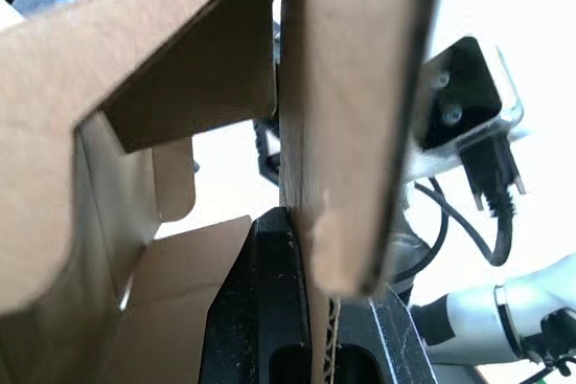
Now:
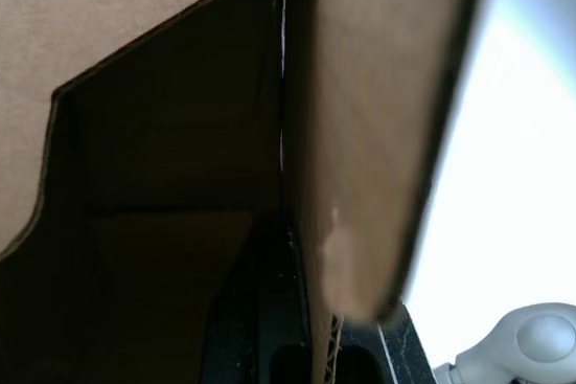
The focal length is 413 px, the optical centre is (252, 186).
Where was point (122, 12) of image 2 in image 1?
moved
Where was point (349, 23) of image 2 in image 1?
moved
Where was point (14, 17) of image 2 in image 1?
moved
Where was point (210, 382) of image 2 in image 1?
on the gripper
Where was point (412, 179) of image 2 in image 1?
on the gripper
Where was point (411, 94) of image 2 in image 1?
on the gripper
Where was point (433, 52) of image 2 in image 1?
on the gripper
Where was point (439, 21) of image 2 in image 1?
on the gripper
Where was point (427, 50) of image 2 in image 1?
on the gripper
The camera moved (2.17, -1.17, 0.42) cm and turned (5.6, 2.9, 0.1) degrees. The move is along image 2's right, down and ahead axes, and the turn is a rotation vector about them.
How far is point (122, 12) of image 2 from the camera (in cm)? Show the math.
Match in image 1: it moved, so can't triangulate
Depth ≈ 5.0 cm
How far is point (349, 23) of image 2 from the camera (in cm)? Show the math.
Match in image 1: it moved, so can't triangulate
Depth ≈ 5.8 cm
